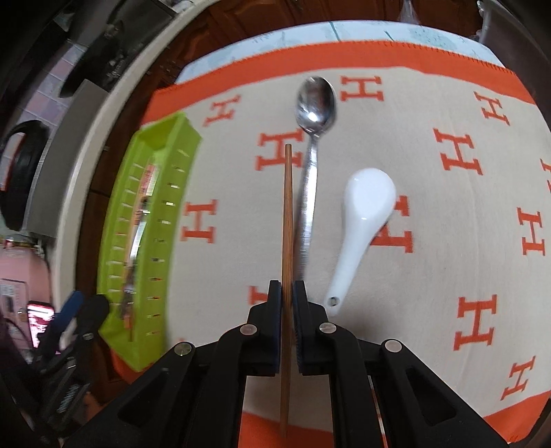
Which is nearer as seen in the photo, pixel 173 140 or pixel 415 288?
pixel 415 288

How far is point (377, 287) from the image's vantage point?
0.467 ft

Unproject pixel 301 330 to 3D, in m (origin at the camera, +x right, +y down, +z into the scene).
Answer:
(0.007, 0.038, 0.079)

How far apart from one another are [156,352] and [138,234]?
6.09 inches

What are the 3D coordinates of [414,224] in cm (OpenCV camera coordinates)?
(9.9, -0.9, 14.1)

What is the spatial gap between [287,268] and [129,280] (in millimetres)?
229

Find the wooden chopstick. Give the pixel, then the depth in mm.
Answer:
[288,221], 134 mm

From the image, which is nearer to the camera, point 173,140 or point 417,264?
point 417,264

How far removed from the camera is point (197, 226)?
8.17 inches

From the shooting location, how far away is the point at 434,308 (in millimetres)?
124

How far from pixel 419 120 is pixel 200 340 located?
307 millimetres

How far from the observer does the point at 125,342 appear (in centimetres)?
19.4

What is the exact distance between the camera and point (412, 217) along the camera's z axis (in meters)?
0.142

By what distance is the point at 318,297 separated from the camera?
15.6 centimetres

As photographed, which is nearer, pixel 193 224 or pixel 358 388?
pixel 358 388

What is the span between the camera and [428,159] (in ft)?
0.469

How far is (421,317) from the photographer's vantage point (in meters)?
0.126

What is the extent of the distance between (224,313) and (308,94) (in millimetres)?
221
